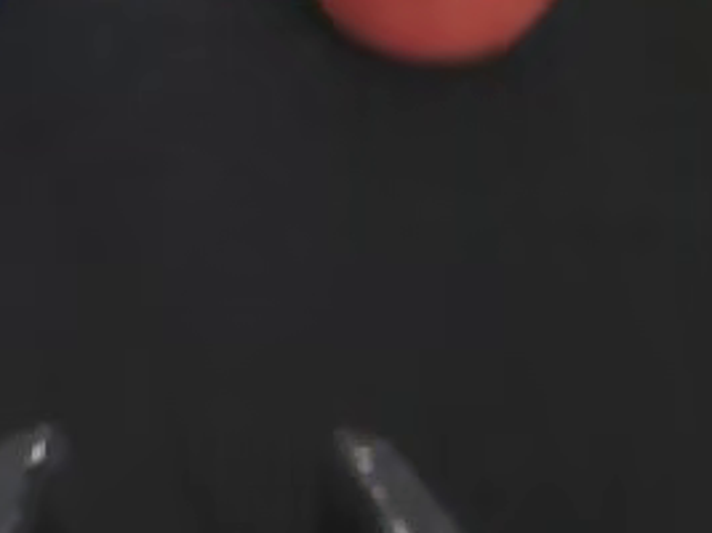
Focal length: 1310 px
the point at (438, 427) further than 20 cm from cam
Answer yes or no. Yes
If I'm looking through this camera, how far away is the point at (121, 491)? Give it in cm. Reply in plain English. Relative to the camera, the point at (121, 491) sits at a depth of 36.7 cm.
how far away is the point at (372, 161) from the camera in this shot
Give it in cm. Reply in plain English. The point at (372, 161) appears at a camera distance of 44.0 cm.
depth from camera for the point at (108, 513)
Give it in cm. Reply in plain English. Looking through the camera, the point at (108, 513) is about 36.3 cm away.
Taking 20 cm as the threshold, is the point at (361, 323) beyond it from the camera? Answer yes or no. Yes
